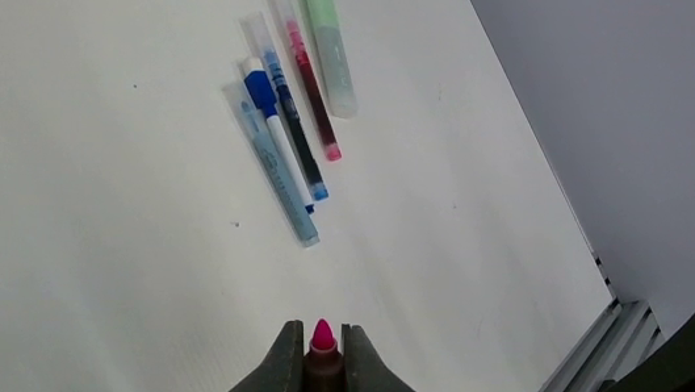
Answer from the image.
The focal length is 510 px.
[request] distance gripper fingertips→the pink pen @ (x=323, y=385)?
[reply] 1.1 in
